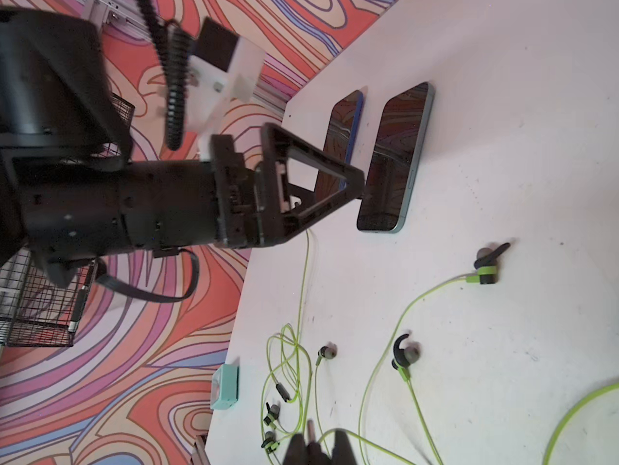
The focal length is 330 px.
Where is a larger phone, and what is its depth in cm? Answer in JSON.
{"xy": [404, 116], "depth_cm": 35.4}
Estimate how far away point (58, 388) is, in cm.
58.2
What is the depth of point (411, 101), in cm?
35.2
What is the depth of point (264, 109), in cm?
76.9
